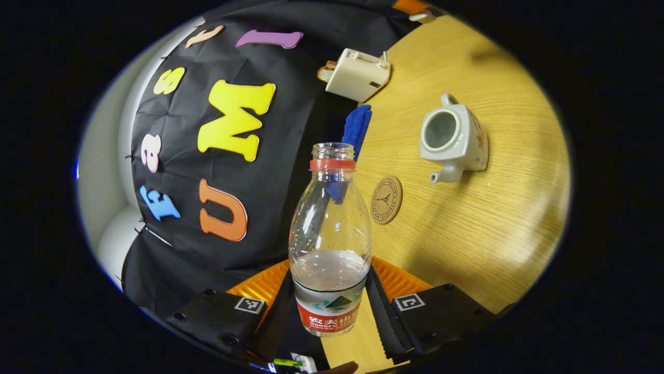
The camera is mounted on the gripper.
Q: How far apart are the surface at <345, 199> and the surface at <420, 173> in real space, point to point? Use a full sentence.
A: Taking depth into account, the surface at <345, 199> and the surface at <420, 173> are 181 millimetres apart.
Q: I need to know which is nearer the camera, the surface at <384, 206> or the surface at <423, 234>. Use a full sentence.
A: Of the surface at <384, 206> and the surface at <423, 234>, nearest the camera position is the surface at <423, 234>.
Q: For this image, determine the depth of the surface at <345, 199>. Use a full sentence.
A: The range from the camera to the surface at <345, 199> is 92 millimetres.
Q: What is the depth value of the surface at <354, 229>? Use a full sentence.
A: The surface at <354, 229> has a depth from the camera of 92 millimetres.
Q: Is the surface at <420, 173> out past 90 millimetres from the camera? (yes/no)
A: Yes.
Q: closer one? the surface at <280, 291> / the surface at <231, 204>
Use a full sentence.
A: Of the surface at <280, 291> and the surface at <231, 204>, nearest the camera position is the surface at <280, 291>.
